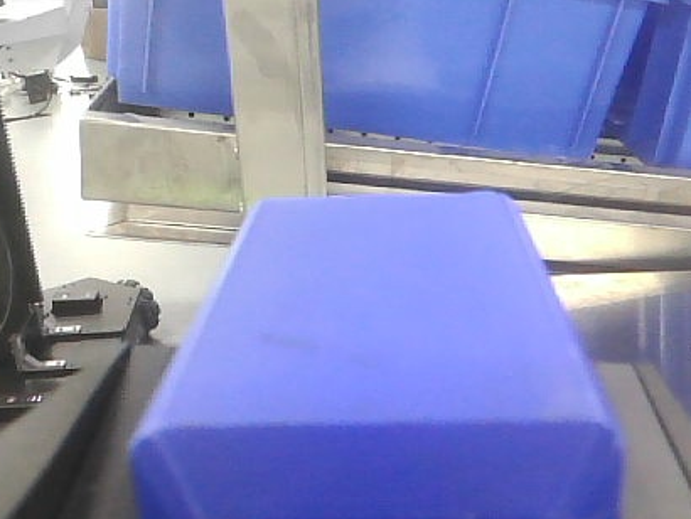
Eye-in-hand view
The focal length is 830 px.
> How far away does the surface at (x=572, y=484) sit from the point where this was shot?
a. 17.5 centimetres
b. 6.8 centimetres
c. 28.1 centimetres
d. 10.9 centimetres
b.
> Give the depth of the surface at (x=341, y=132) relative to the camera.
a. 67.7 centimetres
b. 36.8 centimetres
a.
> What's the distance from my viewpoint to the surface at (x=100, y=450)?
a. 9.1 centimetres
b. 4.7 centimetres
a.
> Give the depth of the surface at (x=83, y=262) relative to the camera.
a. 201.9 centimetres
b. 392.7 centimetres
a.
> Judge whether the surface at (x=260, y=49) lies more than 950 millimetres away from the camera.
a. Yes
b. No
b.
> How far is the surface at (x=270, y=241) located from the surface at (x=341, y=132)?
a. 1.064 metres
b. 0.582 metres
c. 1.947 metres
b.
